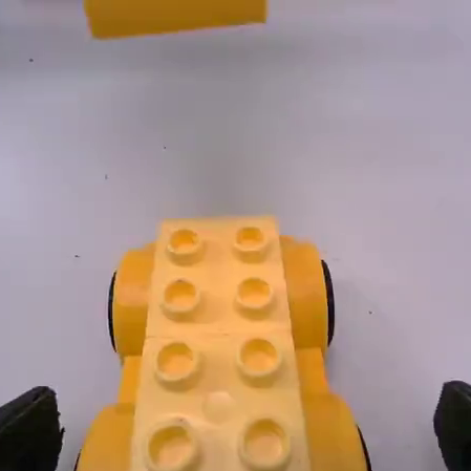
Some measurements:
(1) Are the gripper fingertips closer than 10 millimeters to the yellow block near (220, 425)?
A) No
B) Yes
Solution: A)
